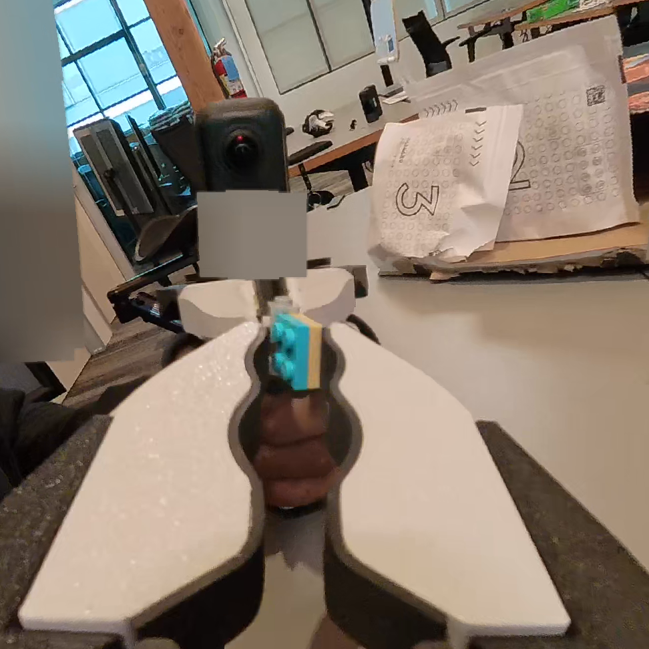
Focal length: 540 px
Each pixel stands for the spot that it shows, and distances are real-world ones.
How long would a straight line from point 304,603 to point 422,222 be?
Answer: 341 mm
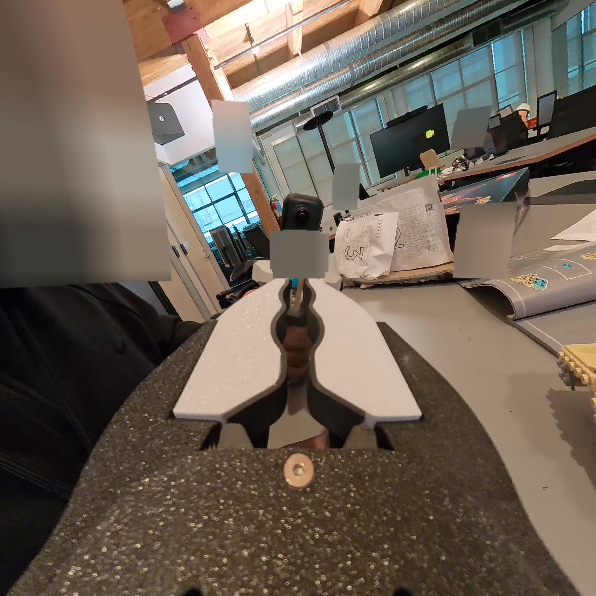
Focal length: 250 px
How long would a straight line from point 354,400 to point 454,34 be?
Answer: 6620 mm
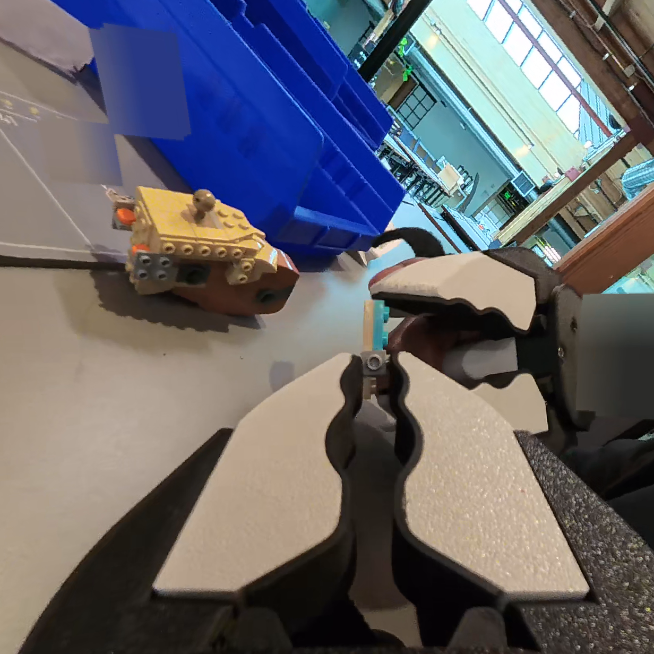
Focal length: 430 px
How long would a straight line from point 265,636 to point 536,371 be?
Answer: 179 mm
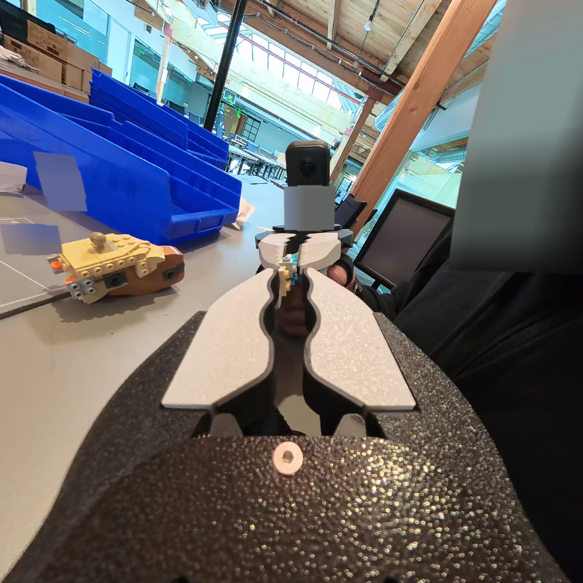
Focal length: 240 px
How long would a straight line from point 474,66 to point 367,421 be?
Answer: 5295 mm
